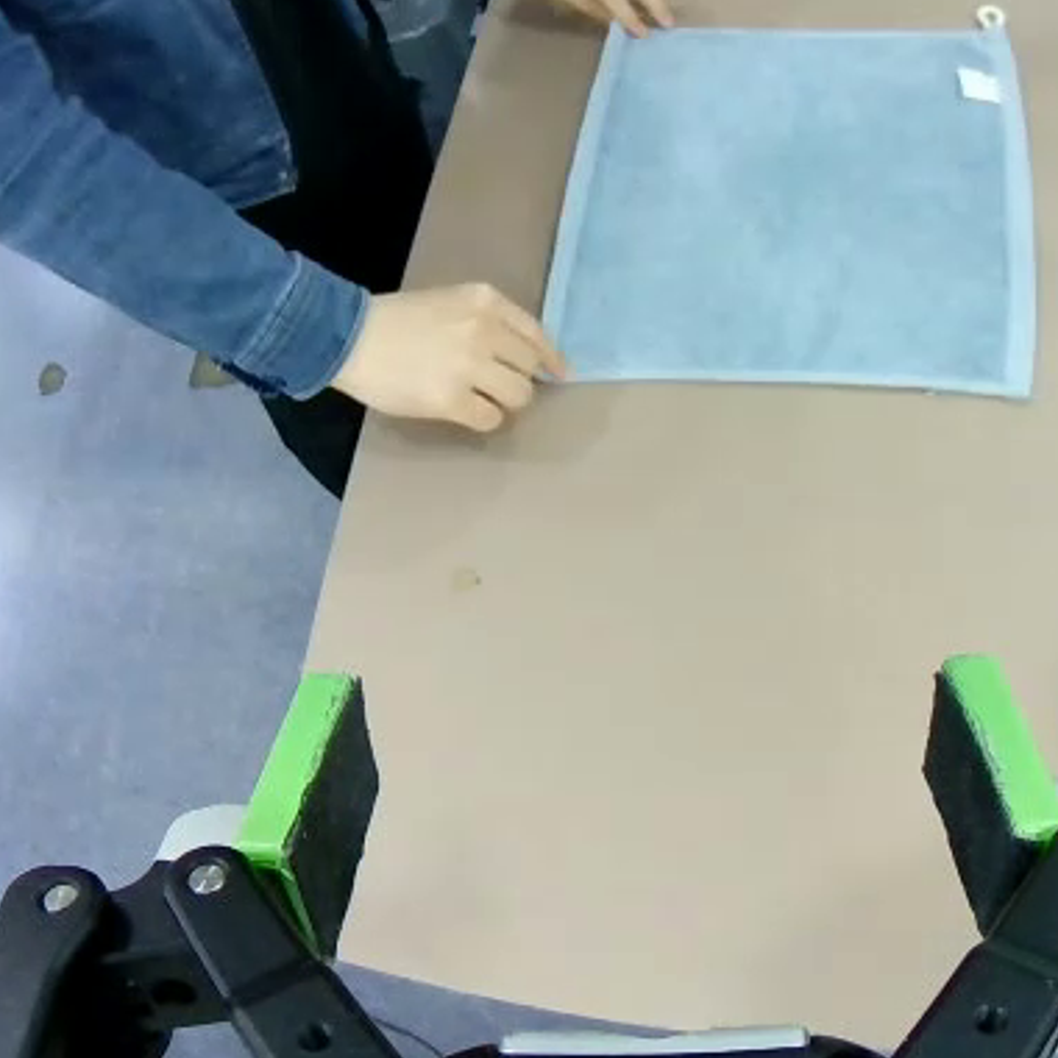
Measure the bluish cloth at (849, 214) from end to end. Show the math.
Real span ≈ 35.0 cm
Edges: (563, 214), (1031, 214)
Apparent span = 1031 − 563 = 468 px
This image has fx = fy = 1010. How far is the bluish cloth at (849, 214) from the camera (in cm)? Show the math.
Depth = focal length × real span ÷ apparent span = 1010 × 35.0 ÷ 468 = 75.5 cm
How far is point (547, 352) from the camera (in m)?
0.655
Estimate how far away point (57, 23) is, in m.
0.506
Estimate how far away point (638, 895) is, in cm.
54.0
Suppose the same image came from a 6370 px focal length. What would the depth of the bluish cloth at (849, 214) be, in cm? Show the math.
Depth = focal length × real span ÷ apparent span = 6370 × 35.0 ÷ 468 = 476.4 cm
